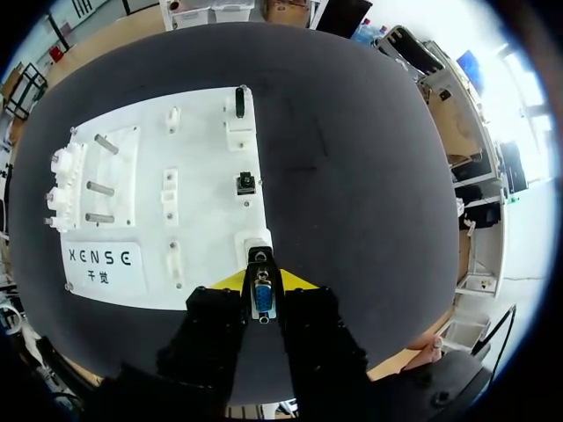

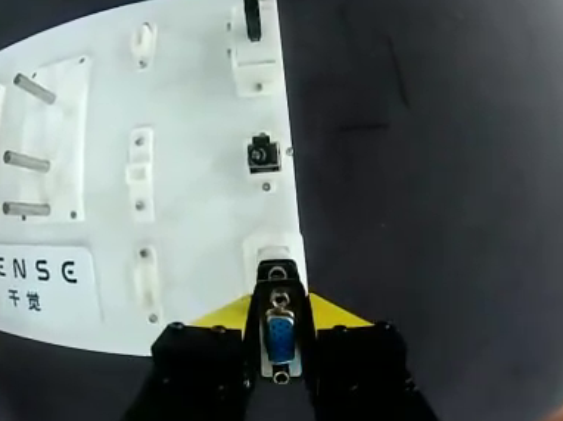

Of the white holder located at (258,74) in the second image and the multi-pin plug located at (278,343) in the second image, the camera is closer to the multi-pin plug.
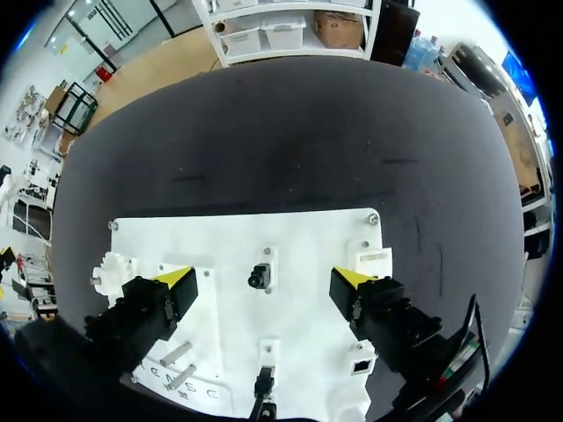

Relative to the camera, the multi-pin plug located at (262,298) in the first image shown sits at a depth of 10 cm.
